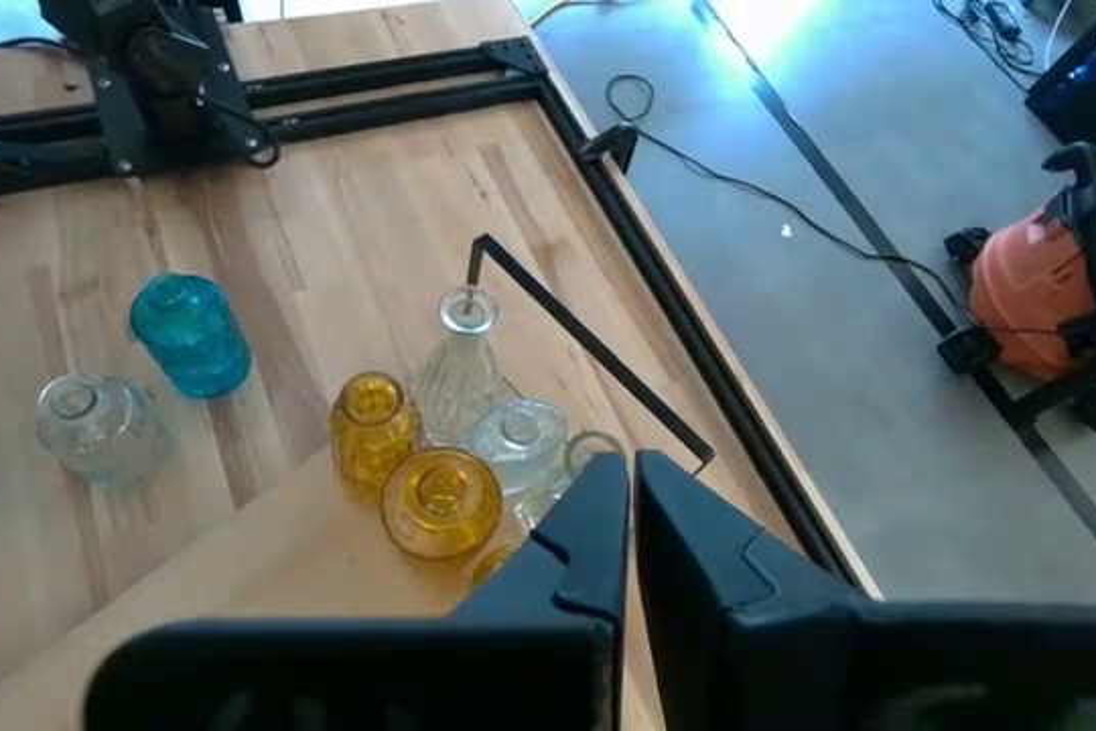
Query: how far away is the yellow vase located at (443, 486) from the blue vase located at (181, 315)
Result: Estimated: 9.2 inches.
Query: Please work out how wide the blue vase located at (181, 315) is.
Result: Around 2.4 inches across.
Query: Tell me how wide the yellow vase located at (443, 486) is.
Result: The yellow vase located at (443, 486): about 2.7 inches.
Query: Width across the amber vase located at (376, 415), please.
Result: 2.1 inches or so.
